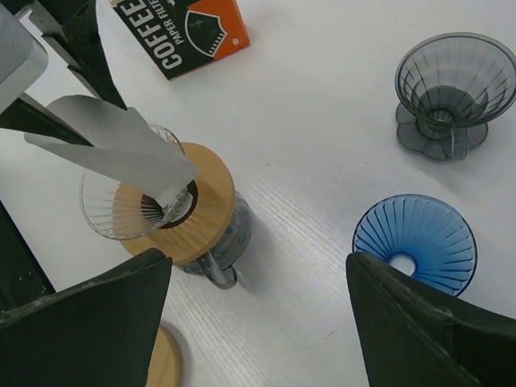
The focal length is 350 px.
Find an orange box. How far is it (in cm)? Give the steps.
Pixel: (181, 27)
Endpoints: (137, 39), (249, 39)
Span in pixels = 249 - 137 = 112 px
Real span ≈ 14.9 cm
Depth = focal length * real span / span in pixels = 350 * 14.9 / 112 = 46.6 cm
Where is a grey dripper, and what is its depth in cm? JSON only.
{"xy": [456, 89], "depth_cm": 36.6}
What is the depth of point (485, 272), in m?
0.333
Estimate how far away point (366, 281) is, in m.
0.122
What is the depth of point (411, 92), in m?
0.357
